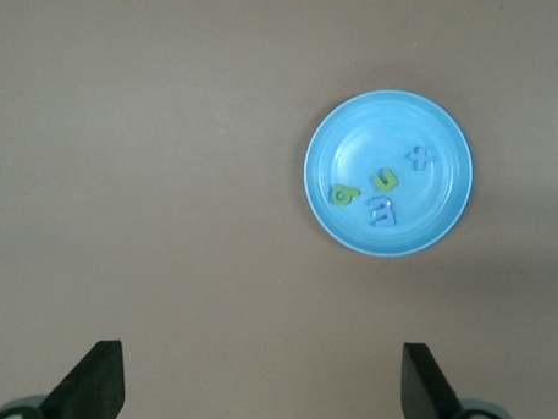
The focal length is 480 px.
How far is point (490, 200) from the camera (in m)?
0.585
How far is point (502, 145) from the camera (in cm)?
57.9
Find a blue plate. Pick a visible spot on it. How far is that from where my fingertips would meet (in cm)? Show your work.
Where the fingertips would meet: pixel (262, 370), depth ≈ 16.4 cm
Blue plate: pixel (387, 161), depth ≈ 59.0 cm
Ahead = object depth - fingertip depth = 59.0 - 16.4 = 42.6 cm
Right of the fingertips ≈ 12.9 cm
Down from the fingertips ≈ -9.8 cm
Total distance = sqrt(ahead^2 + right^2 + down^2) = sqrt(42.6^2 + 12.9^2 + (-9.8)^2) = 45.6 cm
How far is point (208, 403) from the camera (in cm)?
64.1
